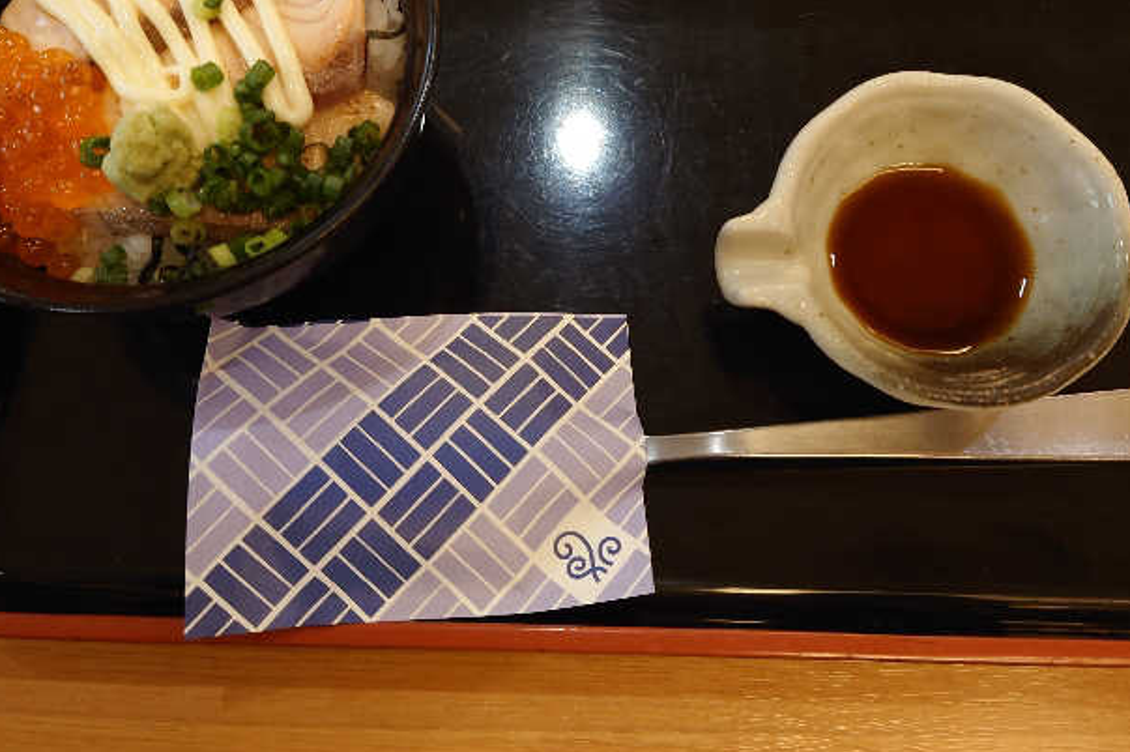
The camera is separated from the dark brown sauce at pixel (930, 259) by 9.7 inches.
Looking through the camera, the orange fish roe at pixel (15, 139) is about 9.2 inches away.
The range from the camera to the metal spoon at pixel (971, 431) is 9.1 inches.
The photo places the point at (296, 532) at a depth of 8.9 inches.
